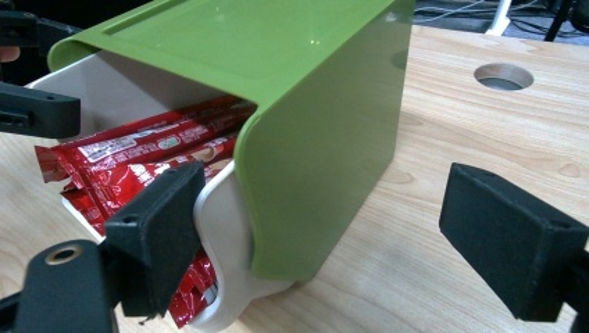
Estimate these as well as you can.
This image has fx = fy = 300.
Relative to the camera, the surface at (70, 196) sits at a depth of 16 cm.
Taking depth into account, the surface at (70, 196) and the sachets at (132, 167) are 5 cm apart.
Along the camera's viewing axis, the sachets at (132, 167) is 15 cm out.
The 3D distance between the surface at (499, 278) and the surface at (347, 267) comes to 12 cm.
Between the surface at (286, 265) and the surface at (500, 278), the one more in the foreground is the surface at (500, 278).
From where the picture was taken, the surface at (502, 67) is about 31 cm away.
